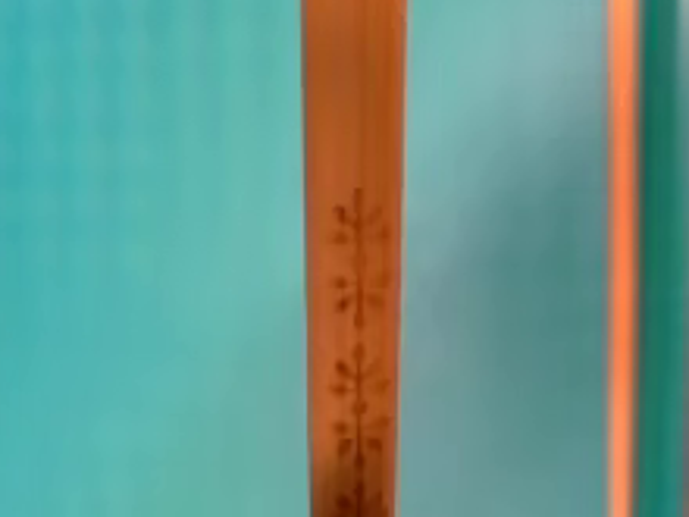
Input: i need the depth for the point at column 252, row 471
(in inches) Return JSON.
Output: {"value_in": 13.8}
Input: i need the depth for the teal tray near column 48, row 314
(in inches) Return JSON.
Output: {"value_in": 14.2}
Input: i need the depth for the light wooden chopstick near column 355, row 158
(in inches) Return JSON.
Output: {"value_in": 3.1}
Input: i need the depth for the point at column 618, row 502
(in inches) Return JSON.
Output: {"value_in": 12.7}
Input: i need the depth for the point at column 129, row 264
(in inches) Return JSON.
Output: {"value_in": 13.9}
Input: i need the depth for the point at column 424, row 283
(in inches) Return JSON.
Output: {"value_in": 13.1}
